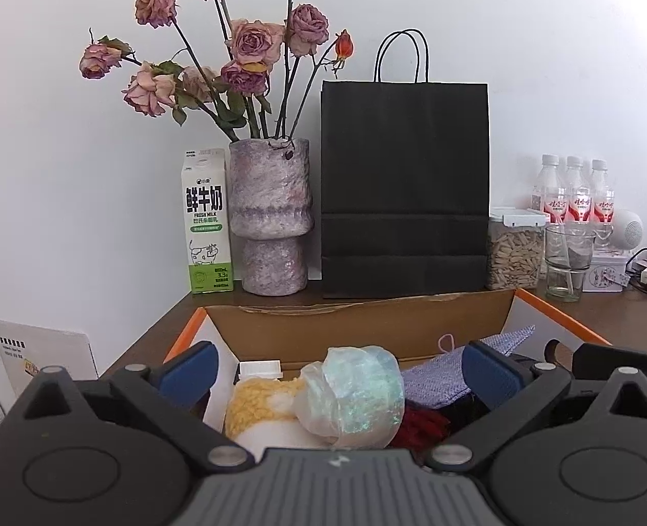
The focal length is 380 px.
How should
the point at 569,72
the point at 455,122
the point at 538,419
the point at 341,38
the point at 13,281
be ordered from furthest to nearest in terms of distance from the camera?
the point at 13,281, the point at 569,72, the point at 455,122, the point at 341,38, the point at 538,419

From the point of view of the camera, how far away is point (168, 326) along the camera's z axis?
19.12 inches

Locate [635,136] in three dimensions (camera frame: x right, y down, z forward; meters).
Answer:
(0.661, -0.263, 0.579)

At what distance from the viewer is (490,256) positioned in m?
0.57

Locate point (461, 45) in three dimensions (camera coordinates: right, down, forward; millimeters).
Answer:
(244, -388, 575)

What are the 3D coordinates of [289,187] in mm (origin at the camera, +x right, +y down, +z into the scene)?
(-50, -110, 550)

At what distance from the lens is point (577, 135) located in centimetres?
59.4

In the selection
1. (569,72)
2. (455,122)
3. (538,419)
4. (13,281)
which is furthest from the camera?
(13,281)

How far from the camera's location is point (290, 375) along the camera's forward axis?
363mm

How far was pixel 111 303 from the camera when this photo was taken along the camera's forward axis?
751mm

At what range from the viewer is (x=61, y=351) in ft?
2.62

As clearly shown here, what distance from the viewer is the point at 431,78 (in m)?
0.59

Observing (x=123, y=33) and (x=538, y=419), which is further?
(x=123, y=33)

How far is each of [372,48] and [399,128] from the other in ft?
0.61

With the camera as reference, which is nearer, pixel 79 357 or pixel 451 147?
pixel 451 147

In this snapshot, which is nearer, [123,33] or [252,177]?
[252,177]

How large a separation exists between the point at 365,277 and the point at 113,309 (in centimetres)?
56.3

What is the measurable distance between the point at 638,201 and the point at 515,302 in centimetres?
55.6

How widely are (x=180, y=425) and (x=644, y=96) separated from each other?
0.96 meters

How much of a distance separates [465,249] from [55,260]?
2.829 ft

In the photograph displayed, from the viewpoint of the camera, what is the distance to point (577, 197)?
0.58 m

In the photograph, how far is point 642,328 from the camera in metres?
0.38

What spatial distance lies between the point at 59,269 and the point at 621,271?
3.771ft
